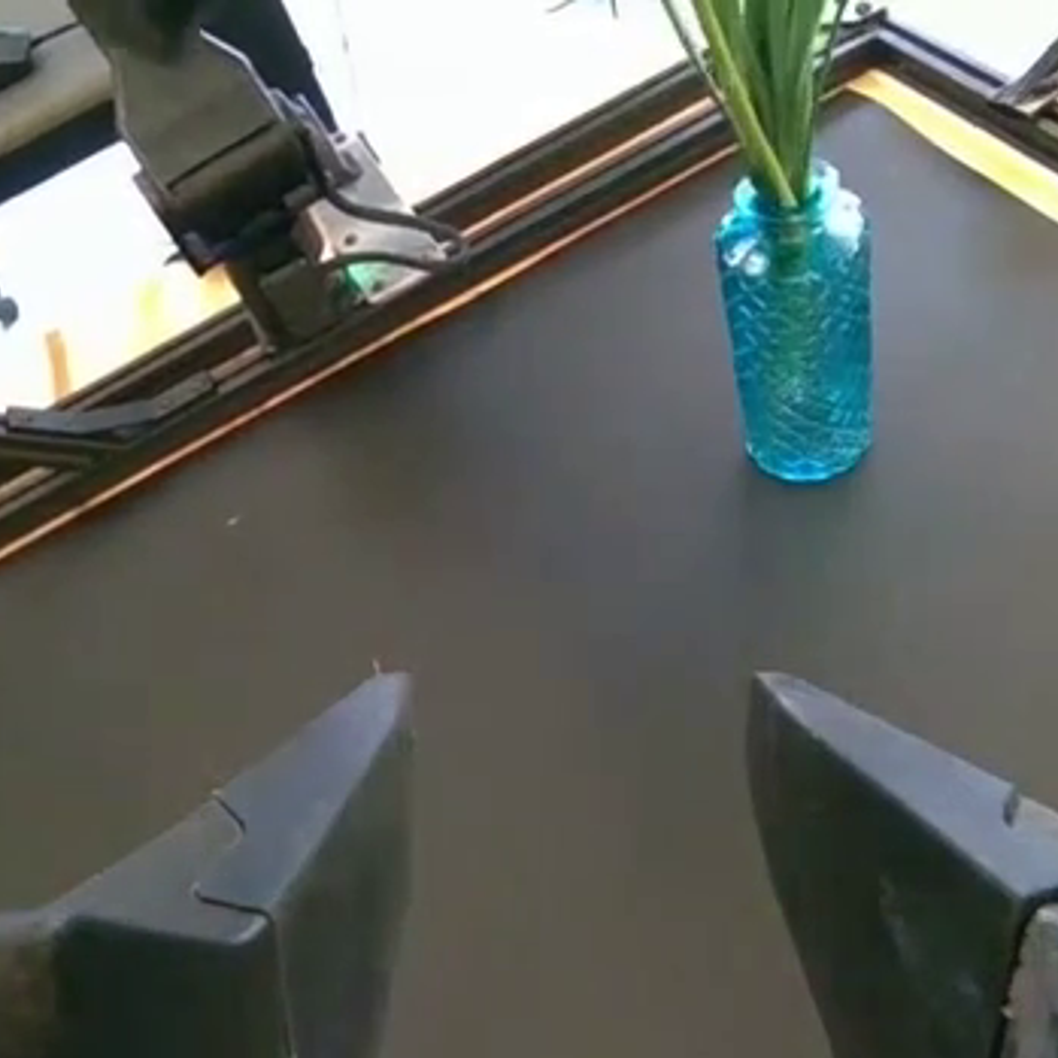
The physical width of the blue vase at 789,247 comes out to 0.051 m.
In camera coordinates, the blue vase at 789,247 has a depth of 0.341 m.
